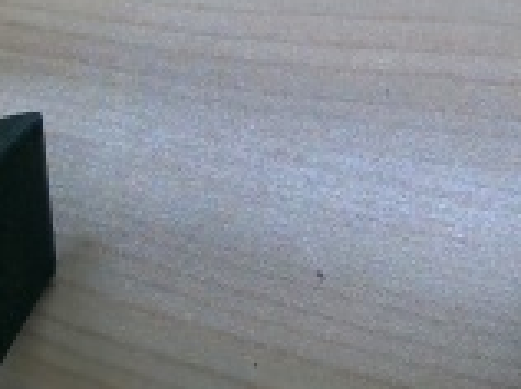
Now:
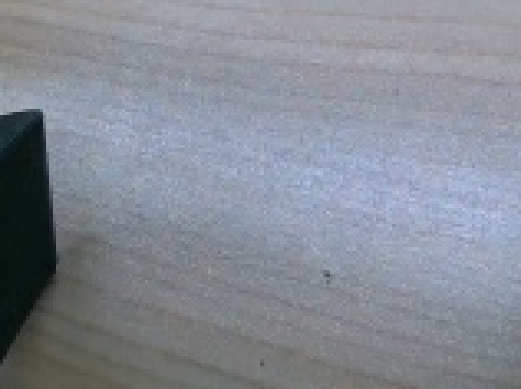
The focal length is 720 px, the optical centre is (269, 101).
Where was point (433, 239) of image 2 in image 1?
[426, 238]
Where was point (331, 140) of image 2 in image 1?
[323, 140]
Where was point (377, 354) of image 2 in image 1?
[370, 354]
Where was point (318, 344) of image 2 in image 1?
[311, 344]
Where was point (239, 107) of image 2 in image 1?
[231, 108]
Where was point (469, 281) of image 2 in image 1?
[462, 280]
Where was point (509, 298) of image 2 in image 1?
[502, 297]
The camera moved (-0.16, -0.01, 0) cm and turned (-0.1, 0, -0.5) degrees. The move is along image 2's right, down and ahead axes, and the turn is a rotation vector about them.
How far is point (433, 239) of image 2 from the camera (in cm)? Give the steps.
In image 1: (426, 238)
Lens distortion: small
Corrected for the turn = (426, 238) rotated by (0.1, 0, 0.5) degrees = (425, 238)
Parallax in x = 425 - 433 = -8 px, too small to triangulate
Depth by eye: about 12.3 cm
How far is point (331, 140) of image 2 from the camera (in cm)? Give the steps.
In image 1: (323, 140)
Lens distortion: small
Corrected for the turn = (323, 140) rotated by (0.1, 0, 0.5) degrees = (323, 139)
Parallax in x = 323 - 331 = -8 px, too small to triangulate
Depth by eye: about 13.3 cm
